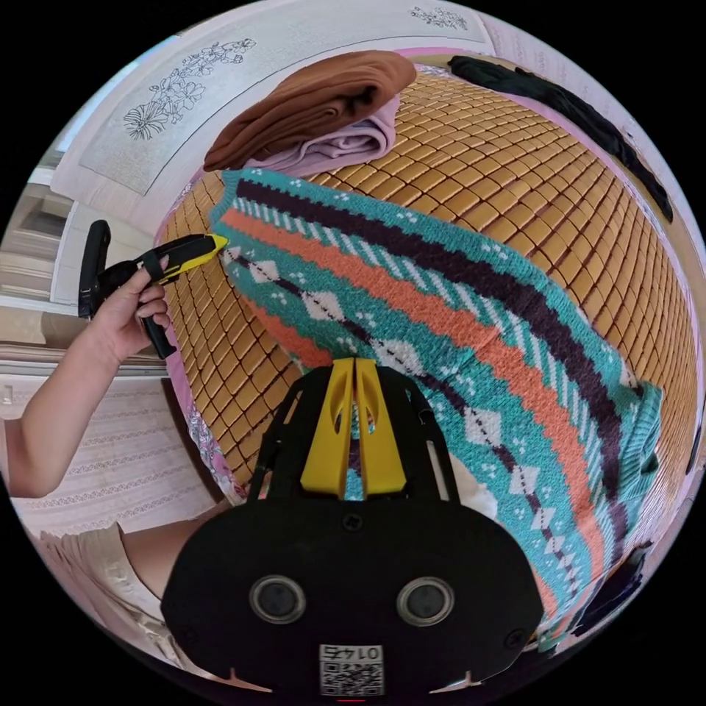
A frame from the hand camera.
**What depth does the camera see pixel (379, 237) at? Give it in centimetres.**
15.8 centimetres.

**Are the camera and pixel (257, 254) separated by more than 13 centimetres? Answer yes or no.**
Yes.

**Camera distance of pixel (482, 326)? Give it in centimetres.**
13.5 centimetres.

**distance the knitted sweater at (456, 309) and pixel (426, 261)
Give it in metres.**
0.045 metres.

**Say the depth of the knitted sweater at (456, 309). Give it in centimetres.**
14.1 centimetres.

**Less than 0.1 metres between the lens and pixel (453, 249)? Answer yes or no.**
No.

